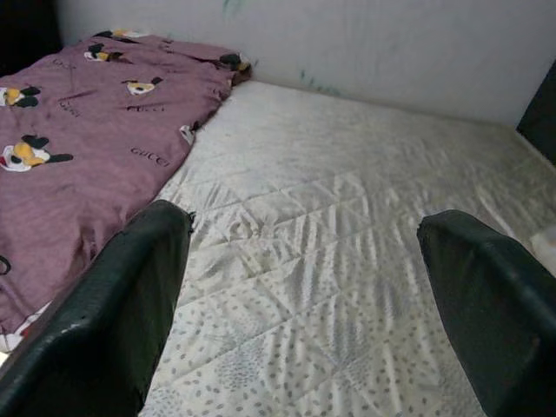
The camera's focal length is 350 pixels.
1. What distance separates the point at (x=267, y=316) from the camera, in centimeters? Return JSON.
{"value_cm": 52.9}
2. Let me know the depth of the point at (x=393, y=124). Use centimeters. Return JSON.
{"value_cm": 121.9}
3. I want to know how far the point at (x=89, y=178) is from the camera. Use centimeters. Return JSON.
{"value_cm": 69.9}
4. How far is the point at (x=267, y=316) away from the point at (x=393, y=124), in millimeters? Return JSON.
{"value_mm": 922}
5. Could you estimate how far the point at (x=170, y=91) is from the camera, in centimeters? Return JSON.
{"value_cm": 107.3}
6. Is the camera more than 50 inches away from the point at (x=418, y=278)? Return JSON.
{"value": false}
